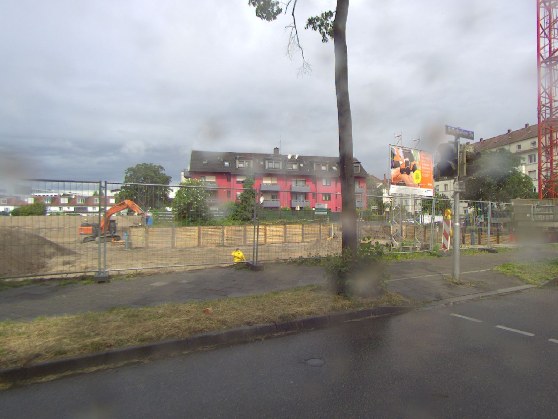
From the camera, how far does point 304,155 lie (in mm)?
70955

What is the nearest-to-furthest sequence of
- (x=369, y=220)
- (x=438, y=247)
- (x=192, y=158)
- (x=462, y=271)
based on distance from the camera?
(x=462, y=271)
(x=438, y=247)
(x=369, y=220)
(x=192, y=158)

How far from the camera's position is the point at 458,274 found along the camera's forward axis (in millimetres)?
8054

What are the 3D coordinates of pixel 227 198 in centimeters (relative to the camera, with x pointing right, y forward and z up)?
(-922, 6230, 189)

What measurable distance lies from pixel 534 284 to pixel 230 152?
62.4m

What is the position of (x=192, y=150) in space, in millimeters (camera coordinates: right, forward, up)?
(-16213, 65620, 10696)

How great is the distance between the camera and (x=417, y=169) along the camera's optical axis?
15.4 m

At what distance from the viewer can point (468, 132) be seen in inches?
308

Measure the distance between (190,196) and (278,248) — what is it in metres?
13.7

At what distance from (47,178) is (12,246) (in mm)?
30357

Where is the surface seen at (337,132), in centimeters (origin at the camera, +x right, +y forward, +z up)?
(107, 624, 136)

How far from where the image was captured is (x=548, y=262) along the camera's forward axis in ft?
30.4

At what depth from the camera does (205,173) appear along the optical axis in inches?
2430

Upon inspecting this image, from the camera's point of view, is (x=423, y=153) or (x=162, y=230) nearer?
(x=423, y=153)

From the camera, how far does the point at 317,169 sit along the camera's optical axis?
66.2 m

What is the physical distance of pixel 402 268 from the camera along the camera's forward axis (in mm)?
8824

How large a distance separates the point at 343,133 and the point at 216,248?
3101 cm

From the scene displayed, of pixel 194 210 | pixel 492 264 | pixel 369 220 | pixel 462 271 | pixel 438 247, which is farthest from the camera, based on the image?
pixel 369 220

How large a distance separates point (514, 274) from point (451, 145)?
12.3 ft

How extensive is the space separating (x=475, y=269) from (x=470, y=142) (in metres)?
3.25

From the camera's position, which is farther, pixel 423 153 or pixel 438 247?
pixel 423 153

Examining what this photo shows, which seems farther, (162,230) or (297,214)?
(297,214)

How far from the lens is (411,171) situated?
596 inches
